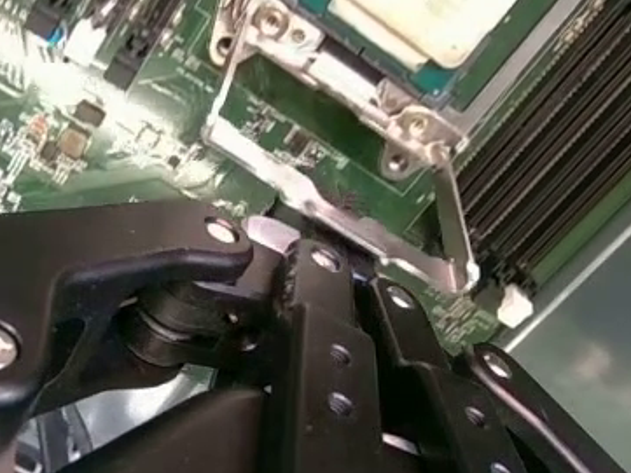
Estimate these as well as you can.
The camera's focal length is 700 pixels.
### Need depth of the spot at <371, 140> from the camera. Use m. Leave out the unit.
0.191

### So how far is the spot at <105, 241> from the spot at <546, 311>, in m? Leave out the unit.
0.155

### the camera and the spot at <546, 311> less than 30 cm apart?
yes

